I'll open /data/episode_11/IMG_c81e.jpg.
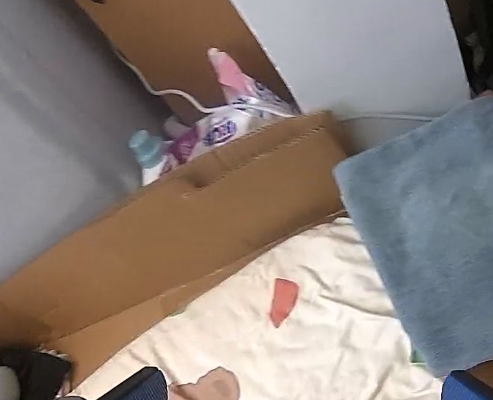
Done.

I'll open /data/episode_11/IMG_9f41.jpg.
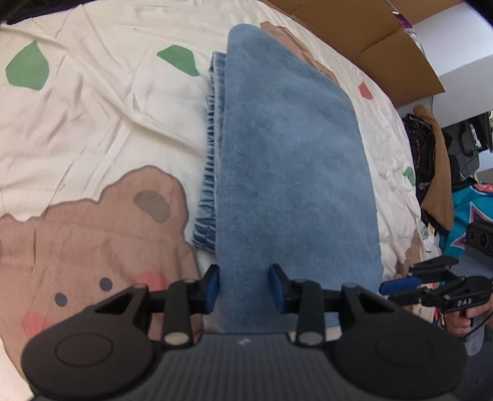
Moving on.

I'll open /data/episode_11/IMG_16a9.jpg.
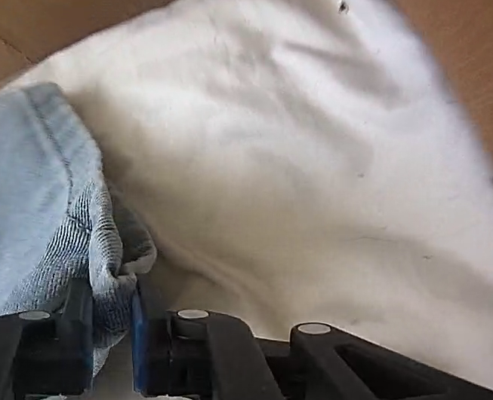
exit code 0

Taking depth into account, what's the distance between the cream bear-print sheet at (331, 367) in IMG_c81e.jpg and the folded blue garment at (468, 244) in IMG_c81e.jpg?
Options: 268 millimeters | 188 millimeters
268 millimeters
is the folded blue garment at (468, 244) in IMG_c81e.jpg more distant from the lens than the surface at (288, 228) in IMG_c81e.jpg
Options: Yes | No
No
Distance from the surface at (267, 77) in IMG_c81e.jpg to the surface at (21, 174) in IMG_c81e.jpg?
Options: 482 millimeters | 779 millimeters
482 millimeters
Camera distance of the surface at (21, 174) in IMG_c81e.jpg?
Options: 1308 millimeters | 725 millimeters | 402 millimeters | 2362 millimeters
725 millimeters
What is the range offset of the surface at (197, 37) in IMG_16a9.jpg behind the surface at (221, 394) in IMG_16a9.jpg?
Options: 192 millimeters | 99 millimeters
192 millimeters
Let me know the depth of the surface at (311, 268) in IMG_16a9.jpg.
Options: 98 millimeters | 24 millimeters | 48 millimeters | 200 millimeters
200 millimeters
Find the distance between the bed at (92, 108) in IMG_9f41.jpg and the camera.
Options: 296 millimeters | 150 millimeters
150 millimeters
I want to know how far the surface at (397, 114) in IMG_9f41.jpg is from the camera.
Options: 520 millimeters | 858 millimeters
520 millimeters
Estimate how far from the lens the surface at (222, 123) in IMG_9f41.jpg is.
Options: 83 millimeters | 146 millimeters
146 millimeters
